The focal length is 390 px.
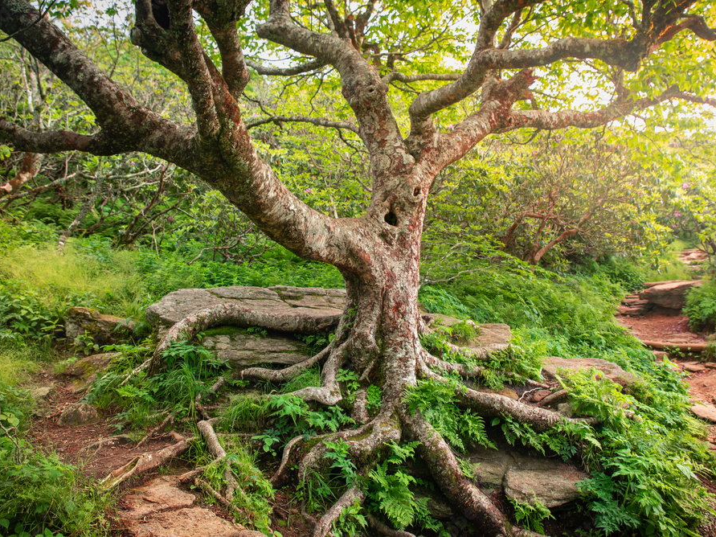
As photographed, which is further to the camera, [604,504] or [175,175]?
[175,175]

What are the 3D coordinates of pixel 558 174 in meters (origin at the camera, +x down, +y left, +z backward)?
(-2.35, -4.99, -9.57)

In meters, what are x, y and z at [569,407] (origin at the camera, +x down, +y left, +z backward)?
(1.61, -2.45, -4.45)

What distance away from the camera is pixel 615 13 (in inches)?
183

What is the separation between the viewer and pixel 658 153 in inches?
224

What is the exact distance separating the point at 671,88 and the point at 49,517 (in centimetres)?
850

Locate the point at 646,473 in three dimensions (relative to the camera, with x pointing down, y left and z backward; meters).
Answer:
(1.94, -2.73, -3.60)

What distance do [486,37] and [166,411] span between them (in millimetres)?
5821

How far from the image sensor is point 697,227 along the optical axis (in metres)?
14.1

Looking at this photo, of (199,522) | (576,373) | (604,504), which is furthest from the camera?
(576,373)

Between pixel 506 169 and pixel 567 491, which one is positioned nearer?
pixel 567 491

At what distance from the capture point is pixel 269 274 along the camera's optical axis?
8.21m

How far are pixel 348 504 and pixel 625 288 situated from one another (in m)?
13.6

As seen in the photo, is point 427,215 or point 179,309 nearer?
point 179,309

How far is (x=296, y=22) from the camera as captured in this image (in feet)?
20.6

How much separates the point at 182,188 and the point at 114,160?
1.75 m

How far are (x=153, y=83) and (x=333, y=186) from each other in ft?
20.7

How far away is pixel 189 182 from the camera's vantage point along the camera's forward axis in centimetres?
960

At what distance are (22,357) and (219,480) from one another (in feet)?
11.2

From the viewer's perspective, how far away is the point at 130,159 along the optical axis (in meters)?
10.3

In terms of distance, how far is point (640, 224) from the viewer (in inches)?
340

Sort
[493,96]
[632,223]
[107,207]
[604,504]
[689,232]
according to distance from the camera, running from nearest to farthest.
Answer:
[604,504] < [493,96] < [632,223] < [107,207] < [689,232]

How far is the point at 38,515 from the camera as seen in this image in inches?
100.0
